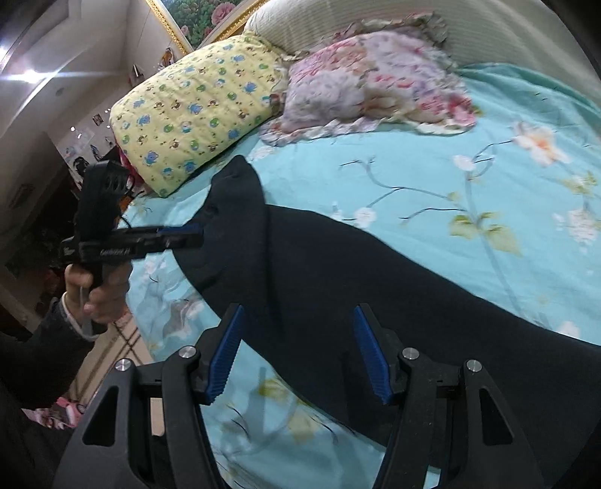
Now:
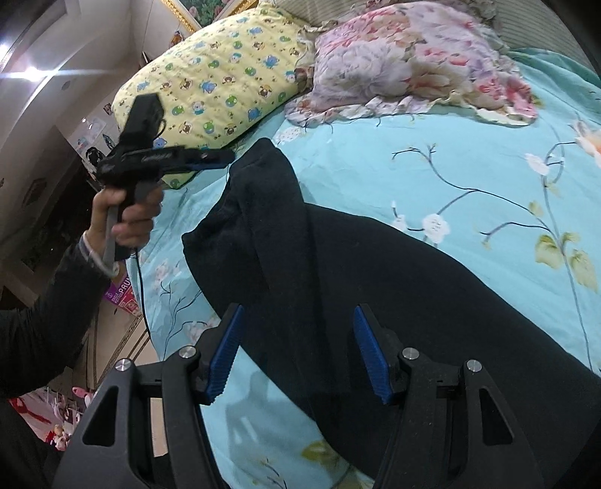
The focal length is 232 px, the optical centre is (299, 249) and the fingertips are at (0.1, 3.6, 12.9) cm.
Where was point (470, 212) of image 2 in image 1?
[395, 203]
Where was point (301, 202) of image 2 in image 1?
[264, 204]
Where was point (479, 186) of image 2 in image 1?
[406, 185]
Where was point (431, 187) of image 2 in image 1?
[365, 189]
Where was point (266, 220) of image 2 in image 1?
[238, 219]
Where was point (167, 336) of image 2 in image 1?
[154, 316]
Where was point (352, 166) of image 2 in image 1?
[307, 176]
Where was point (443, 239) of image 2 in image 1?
[370, 224]
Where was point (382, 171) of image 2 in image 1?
[329, 179]
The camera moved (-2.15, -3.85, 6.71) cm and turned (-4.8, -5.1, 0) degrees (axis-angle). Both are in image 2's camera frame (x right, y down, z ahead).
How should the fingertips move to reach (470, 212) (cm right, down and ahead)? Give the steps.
Same point in image 1: (395, 203)
Lens distortion: too large to triangulate
Estimated depth: about 16.1 cm
Right of the camera: about 15.0 cm
Down from the camera: about -3.3 cm
From the fingertips = (right, down, depth) - fingertips = (15.0, -3.3, 16.1) - (0.1, 3.6, 12.9) = (14.9, -6.9, 3.2) cm
Would closing now pinch that exact spot? no
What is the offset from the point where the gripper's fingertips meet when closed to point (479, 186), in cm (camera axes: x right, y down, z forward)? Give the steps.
Same point in image 1: (406, 185)
Lens distortion: too large to triangulate
Estimated depth: about 16.6 cm
Right of the camera: about 17.3 cm
Down from the camera: about -6.0 cm
From the fingertips = (right, down, depth) - fingertips = (17.3, -6.0, 16.6) - (0.1, 3.6, 12.9) = (17.2, -9.6, 3.7) cm
Would closing now pinch that exact spot? no
